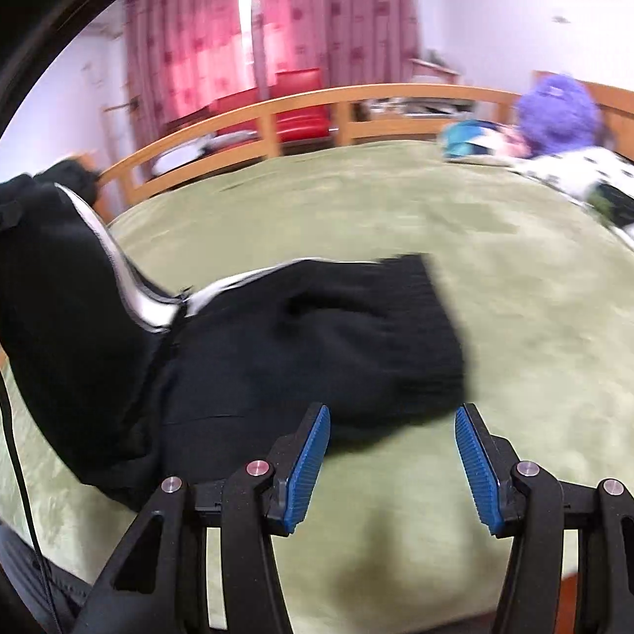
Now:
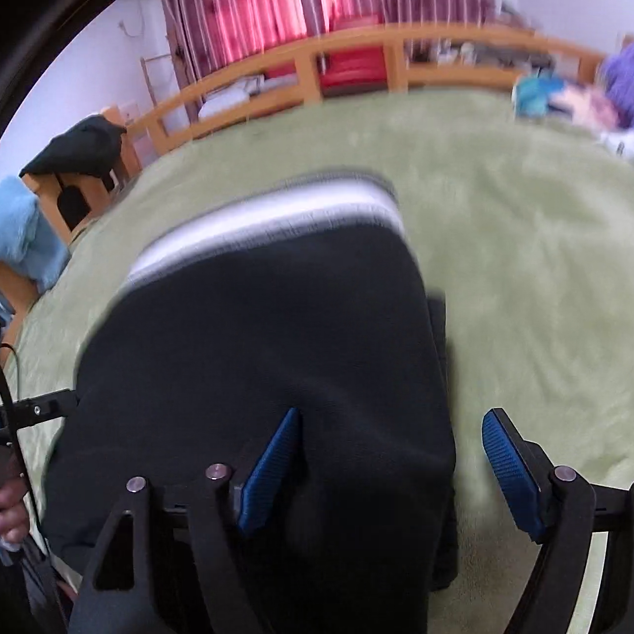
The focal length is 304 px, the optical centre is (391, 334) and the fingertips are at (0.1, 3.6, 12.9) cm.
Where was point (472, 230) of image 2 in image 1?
[427, 243]
